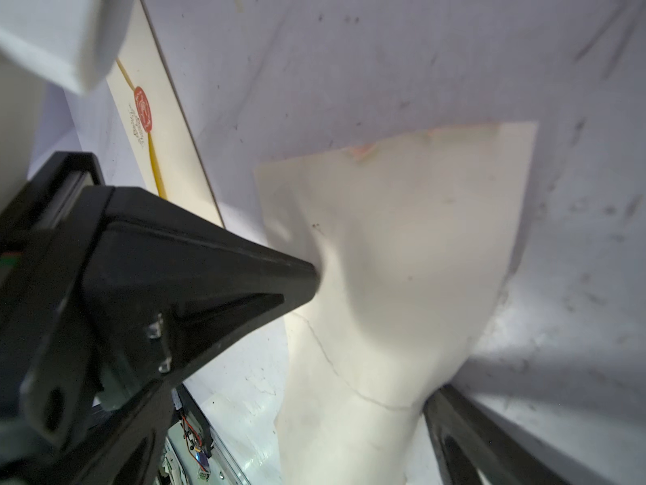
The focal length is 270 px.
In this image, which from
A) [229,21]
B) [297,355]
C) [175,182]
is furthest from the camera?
[175,182]

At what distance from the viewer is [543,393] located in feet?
0.265

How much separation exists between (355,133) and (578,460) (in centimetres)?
10.5

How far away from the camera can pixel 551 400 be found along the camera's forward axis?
80 millimetres

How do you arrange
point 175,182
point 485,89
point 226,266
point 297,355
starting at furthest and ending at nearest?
point 175,182
point 297,355
point 226,266
point 485,89

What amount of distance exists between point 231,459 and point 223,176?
33.2 cm

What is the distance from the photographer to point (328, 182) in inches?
4.09

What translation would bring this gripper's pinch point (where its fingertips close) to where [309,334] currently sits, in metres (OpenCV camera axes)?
(0.003, -0.006, 0.041)

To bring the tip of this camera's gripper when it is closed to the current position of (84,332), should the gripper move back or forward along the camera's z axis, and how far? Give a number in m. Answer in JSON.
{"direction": "back", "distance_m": 0.033}

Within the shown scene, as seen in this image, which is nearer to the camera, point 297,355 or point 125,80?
point 297,355

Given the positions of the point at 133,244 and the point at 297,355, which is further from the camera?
the point at 297,355

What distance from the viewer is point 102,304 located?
6.4cm

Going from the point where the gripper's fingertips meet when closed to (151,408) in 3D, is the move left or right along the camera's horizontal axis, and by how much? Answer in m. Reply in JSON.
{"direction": "left", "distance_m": 0.043}

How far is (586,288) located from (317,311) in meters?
0.088

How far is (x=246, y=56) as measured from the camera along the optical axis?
0.112 m

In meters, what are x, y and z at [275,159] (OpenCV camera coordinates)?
(-0.022, -0.035, 0.120)

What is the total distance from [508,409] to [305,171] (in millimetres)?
99

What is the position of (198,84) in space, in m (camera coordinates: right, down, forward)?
(-0.069, -0.081, 0.141)

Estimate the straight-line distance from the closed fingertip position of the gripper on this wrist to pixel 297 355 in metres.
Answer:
0.053

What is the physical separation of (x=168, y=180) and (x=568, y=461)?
0.244 metres

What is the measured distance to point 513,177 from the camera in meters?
0.070

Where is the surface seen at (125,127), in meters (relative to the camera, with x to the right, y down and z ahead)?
(-0.183, -0.100, 0.230)

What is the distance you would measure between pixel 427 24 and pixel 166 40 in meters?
0.154

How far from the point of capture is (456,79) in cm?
7.0

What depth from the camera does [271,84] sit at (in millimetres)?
108

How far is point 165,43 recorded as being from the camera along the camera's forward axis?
0.494 feet

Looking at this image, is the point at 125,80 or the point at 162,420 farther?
the point at 125,80
